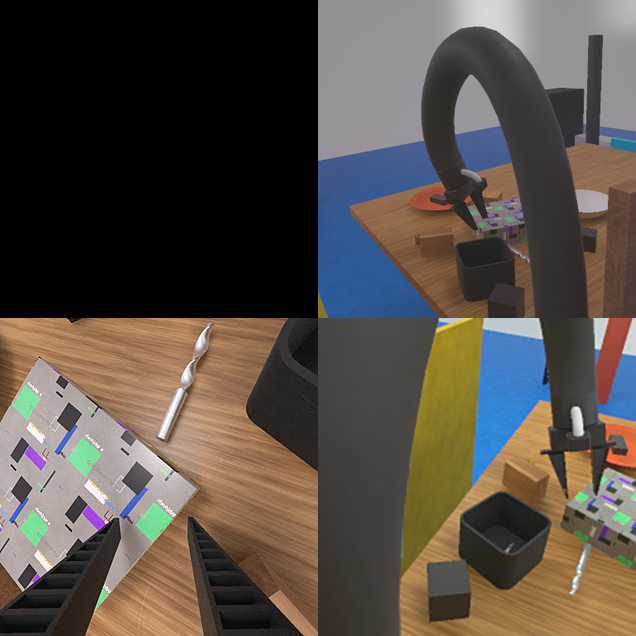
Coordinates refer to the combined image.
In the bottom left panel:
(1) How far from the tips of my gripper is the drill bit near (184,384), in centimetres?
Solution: 13.0
